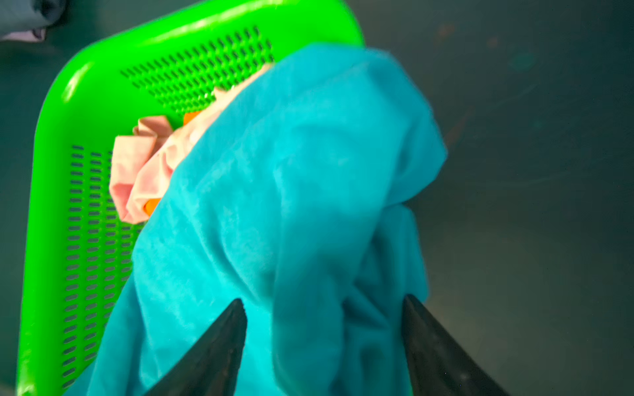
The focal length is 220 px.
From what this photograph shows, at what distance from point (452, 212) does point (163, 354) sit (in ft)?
0.734

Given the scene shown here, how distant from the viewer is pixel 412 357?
86mm

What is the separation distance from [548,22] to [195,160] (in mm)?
298

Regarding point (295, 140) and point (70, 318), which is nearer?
point (295, 140)

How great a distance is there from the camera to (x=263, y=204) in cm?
10.0

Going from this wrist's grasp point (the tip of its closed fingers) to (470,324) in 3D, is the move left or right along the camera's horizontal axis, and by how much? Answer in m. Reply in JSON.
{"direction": "right", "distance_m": 0.125}

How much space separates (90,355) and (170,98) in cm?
23.4

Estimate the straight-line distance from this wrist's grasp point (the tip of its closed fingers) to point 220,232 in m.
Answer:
0.056

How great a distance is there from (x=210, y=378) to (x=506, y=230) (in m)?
0.220

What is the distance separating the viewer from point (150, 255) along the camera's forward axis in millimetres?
130

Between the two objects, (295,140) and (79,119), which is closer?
(295,140)

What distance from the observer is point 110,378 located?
0.126 metres

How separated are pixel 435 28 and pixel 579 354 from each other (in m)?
0.273

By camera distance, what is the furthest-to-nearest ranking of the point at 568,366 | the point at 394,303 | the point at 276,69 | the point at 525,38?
the point at 525,38, the point at 568,366, the point at 276,69, the point at 394,303

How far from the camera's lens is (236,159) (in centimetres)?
10.4

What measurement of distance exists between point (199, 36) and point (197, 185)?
11.6cm

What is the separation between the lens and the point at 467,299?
0.599 feet

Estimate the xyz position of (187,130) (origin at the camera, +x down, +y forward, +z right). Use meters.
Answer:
(-0.045, 0.183, -0.107)

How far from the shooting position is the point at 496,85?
19.4cm

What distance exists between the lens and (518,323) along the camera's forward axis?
173 mm

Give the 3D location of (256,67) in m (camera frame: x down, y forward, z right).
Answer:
(-0.094, 0.183, -0.050)

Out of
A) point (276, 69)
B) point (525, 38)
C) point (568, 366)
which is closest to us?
point (276, 69)

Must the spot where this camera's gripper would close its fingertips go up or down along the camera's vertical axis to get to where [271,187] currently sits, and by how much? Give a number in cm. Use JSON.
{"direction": "up", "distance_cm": 5.1}

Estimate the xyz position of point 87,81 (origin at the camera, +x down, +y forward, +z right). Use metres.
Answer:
(-0.084, 0.184, -0.191)

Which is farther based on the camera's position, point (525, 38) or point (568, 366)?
point (525, 38)

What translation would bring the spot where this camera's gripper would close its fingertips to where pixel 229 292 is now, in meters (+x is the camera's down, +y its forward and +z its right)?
(-0.002, 0.016, -0.043)

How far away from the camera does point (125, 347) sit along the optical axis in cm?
13.2
